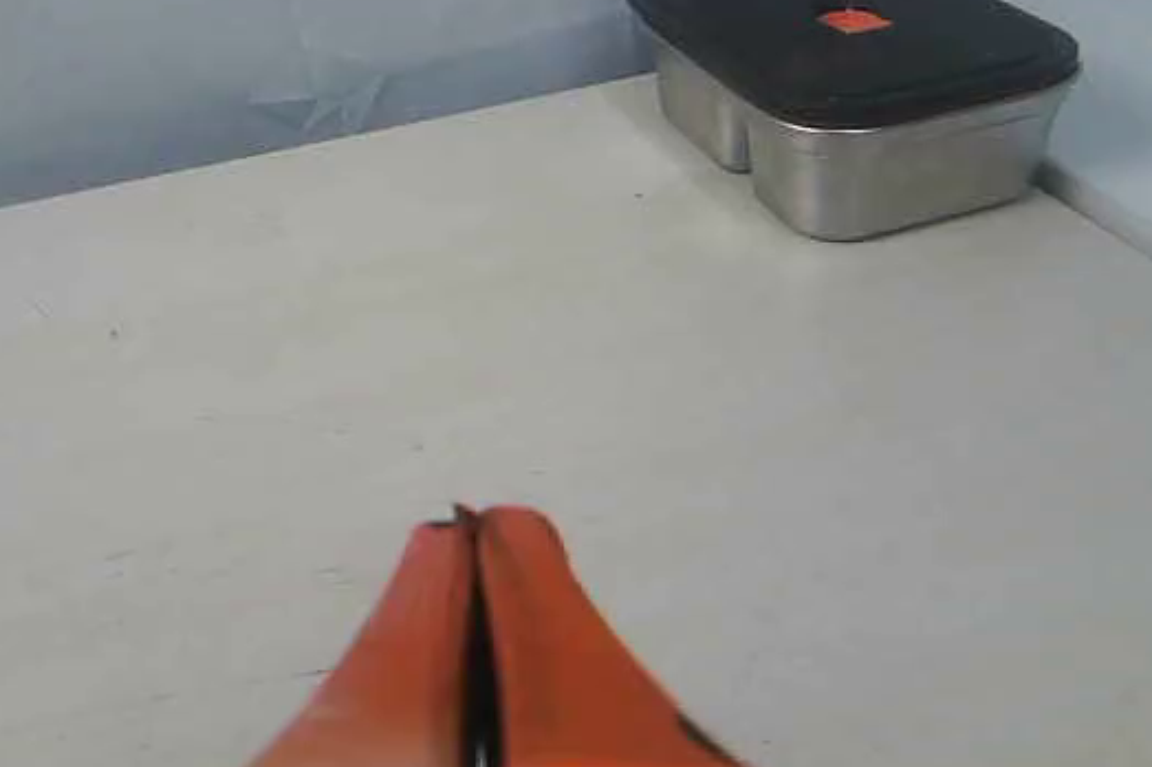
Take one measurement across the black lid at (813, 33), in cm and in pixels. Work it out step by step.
Actual size ≈ 19.0 cm
Edge pixels: (655, 33), (1062, 33)
Size in pixels = 1062 - 655 = 407 px
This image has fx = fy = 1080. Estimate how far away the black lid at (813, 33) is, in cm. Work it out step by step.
Distance = focal length · actual size / size in pixels = 1080 · 19.0 / 407 = 50.4 cm
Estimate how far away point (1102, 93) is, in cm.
56.9
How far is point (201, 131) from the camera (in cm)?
70.7
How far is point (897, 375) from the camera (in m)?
0.413
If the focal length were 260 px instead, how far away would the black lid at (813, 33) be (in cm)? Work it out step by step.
Distance = focal length · actual size / size in pixels = 260 · 19.0 / 407 = 12.1 cm
